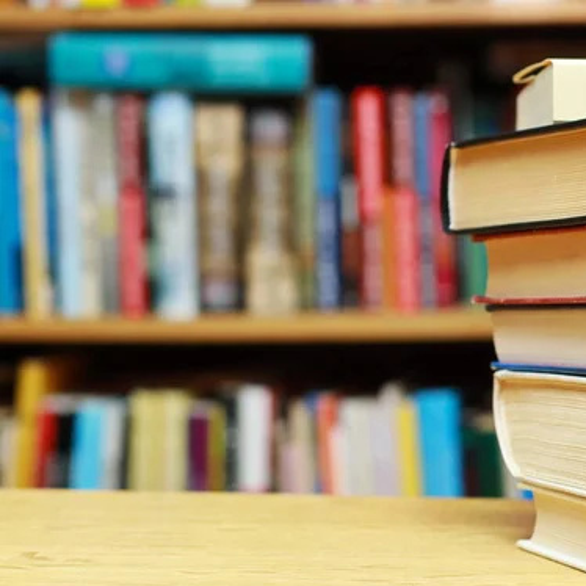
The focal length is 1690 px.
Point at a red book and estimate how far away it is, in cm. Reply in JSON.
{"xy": [132, 207], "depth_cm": 161.0}
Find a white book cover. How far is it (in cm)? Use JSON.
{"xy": [174, 206], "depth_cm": 160.8}
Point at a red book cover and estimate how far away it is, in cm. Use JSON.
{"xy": [370, 185], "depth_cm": 162.0}
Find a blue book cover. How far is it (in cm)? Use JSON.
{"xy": [180, 61], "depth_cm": 160.5}
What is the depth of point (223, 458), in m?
1.605
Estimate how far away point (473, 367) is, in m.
1.801
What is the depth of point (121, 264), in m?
1.616
